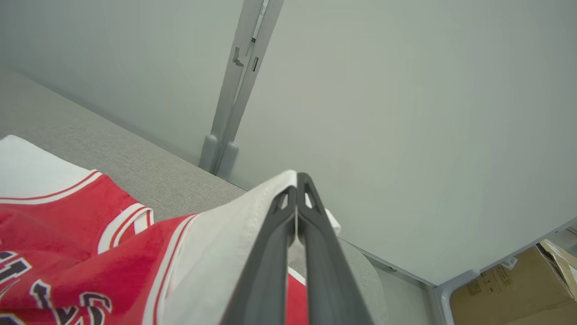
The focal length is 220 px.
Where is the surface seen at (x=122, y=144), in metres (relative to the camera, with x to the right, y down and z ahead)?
(-0.248, -0.024, 0.327)

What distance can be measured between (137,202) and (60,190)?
7.8cm

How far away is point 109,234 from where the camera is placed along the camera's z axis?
230 millimetres

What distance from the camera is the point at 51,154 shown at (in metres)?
0.263

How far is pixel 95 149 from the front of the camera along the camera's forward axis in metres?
0.297

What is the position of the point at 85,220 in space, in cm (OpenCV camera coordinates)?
(-21.6, 6.4, 22.9)

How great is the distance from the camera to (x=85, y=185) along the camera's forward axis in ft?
0.826

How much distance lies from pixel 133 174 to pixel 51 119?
145 millimetres

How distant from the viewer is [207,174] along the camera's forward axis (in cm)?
37.1

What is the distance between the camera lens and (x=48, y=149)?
266 mm

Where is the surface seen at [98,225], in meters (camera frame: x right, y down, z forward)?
(-0.204, 0.070, 0.231)

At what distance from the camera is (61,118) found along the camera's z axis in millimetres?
308

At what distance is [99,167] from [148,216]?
0.320 ft

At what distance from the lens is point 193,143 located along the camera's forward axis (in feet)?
2.220

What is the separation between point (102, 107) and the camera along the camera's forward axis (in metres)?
0.650
